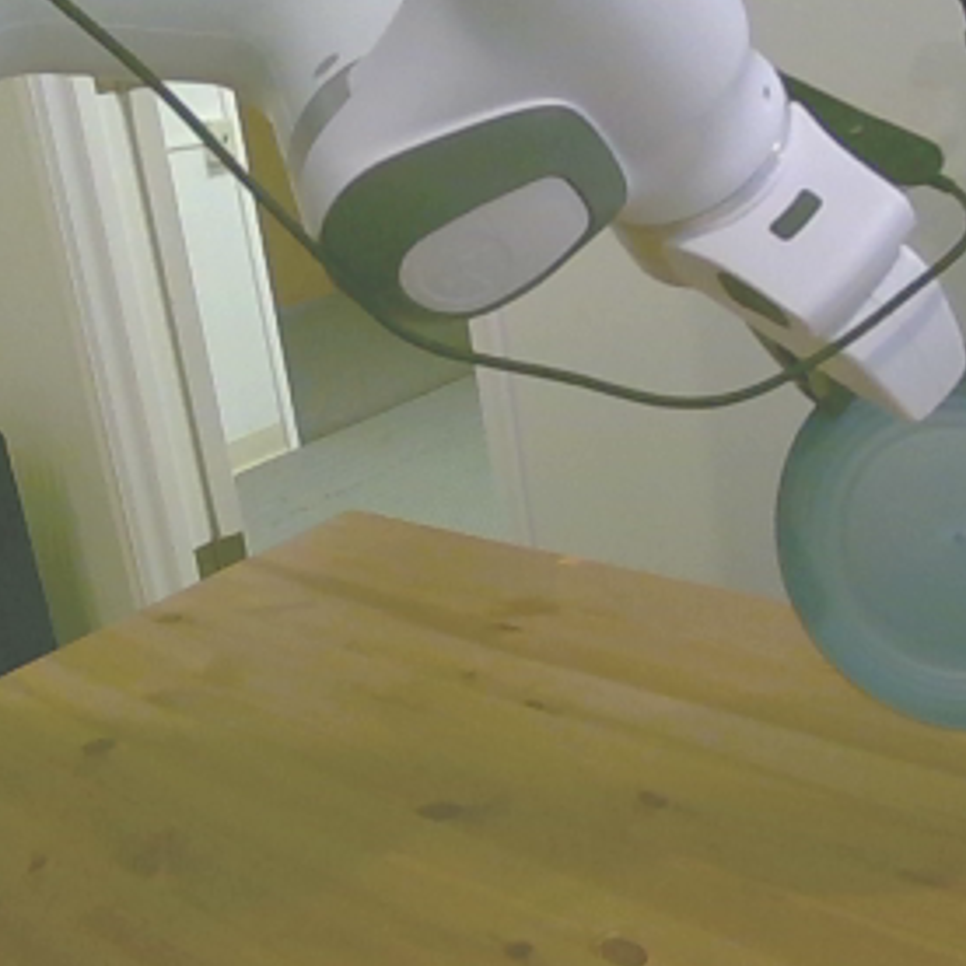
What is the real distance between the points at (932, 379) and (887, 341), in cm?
3.6
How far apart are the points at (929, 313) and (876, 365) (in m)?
0.029
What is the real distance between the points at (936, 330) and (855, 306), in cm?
3.8
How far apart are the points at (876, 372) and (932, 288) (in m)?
0.038
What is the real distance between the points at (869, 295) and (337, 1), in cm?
22.6
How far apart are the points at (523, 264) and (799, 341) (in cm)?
15.6
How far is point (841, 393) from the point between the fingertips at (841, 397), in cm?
2.3
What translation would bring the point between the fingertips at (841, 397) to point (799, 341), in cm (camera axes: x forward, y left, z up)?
-11.4, 4.2, 2.7
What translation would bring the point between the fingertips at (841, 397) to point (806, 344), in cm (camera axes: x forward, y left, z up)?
-11.8, 3.9, 2.6
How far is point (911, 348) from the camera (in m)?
0.521
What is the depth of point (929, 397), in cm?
54.0
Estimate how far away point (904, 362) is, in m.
0.522
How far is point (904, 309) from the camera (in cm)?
51.3
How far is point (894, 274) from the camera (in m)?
0.512
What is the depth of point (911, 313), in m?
0.514
